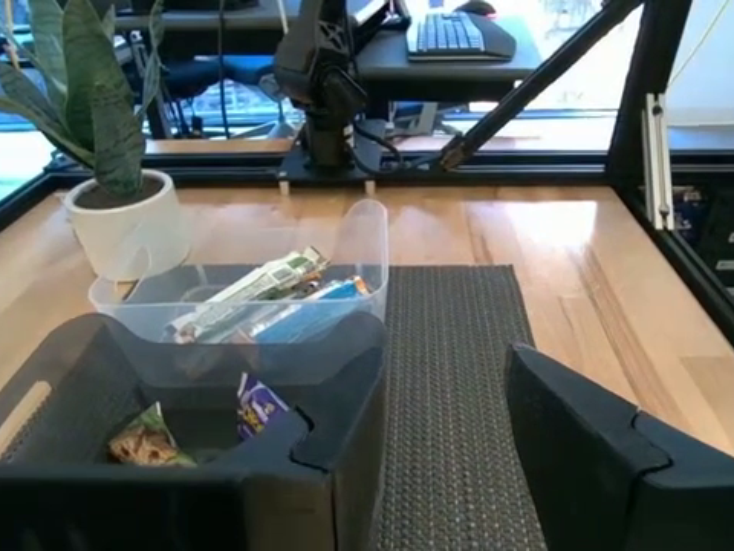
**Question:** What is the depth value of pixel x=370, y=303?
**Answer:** 30.6cm.

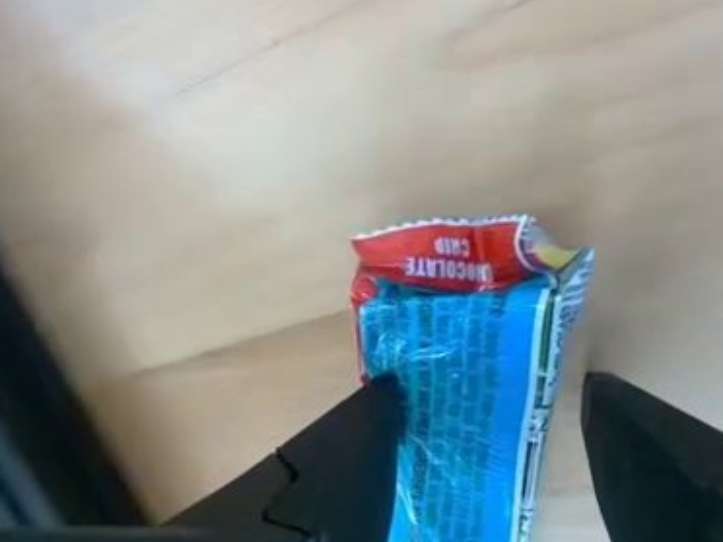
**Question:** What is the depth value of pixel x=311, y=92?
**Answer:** 10.3cm.

